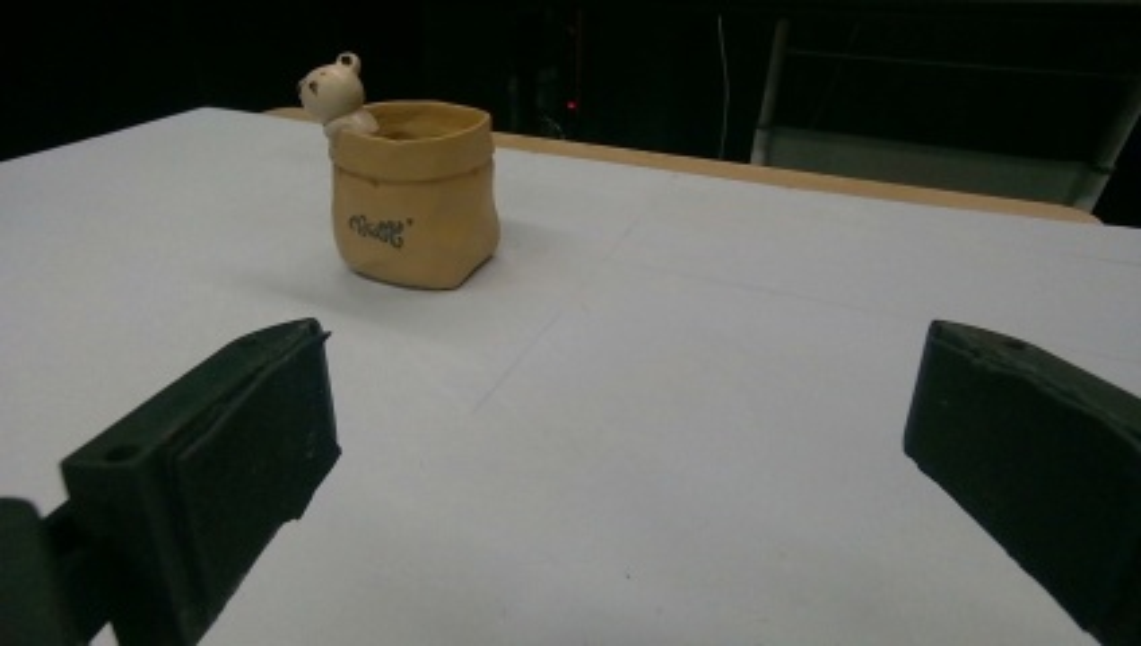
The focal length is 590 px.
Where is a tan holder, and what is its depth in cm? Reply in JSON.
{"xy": [413, 170], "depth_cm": 26.0}
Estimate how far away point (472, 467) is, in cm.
19.8
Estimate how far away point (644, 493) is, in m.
0.189
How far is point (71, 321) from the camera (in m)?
0.275
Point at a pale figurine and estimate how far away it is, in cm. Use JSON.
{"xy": [329, 87], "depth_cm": 25.6}
